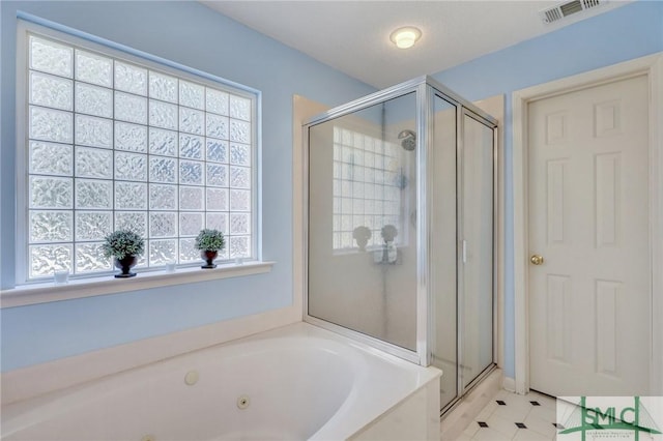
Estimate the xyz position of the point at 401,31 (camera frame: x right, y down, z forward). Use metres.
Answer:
(0.45, -1.22, 1.96)

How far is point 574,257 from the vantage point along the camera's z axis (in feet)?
6.39

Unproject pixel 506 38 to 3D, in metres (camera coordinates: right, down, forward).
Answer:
(1.19, -1.24, 2.06)

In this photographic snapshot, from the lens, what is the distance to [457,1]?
1.71 m

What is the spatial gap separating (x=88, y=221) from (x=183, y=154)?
1.91 feet

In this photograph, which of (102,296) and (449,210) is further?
(449,210)

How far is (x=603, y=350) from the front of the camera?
1.85 m

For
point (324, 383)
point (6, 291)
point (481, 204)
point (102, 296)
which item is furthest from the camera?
point (481, 204)

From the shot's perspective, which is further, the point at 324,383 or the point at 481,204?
the point at 481,204

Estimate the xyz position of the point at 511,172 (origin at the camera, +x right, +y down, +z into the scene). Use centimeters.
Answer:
(128, -34, 215)

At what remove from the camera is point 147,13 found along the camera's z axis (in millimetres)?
1549

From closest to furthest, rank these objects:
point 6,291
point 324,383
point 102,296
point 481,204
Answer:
1. point 6,291
2. point 102,296
3. point 324,383
4. point 481,204

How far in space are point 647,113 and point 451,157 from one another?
1.08 metres

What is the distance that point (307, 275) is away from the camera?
2.24 m

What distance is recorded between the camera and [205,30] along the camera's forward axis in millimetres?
1754

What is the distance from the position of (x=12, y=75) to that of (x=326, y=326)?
6.61ft

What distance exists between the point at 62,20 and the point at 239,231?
1306 millimetres

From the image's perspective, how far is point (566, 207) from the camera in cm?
197

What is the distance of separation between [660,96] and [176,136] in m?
2.63

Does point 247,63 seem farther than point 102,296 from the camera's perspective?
Yes

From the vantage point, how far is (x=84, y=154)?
1.45m

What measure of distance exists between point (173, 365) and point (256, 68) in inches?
71.4

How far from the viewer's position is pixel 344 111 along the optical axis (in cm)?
203
